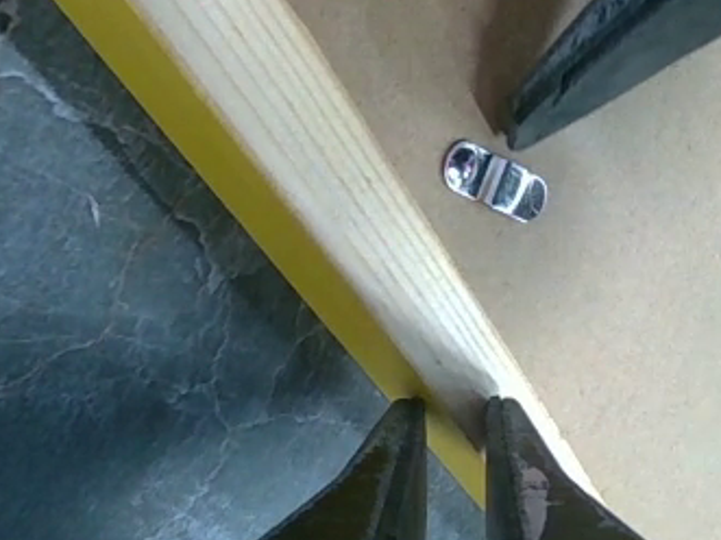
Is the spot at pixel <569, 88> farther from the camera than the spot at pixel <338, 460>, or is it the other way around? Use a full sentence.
Out of the spot at pixel <569, 88> and the spot at pixel <338, 460>, the one further from the camera is the spot at pixel <338, 460>.
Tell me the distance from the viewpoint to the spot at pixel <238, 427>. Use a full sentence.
The picture puts the spot at pixel <238, 427> at a depth of 141 mm.
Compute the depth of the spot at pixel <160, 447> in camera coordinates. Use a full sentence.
The camera depth at the spot at pixel <160, 447> is 133 mm.
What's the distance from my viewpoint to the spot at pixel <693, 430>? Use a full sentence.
Measured from the camera, the spot at pixel <693, 430> is 215 mm away.
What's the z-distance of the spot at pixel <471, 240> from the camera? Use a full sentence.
The camera depth at the spot at pixel <471, 240> is 149 mm.
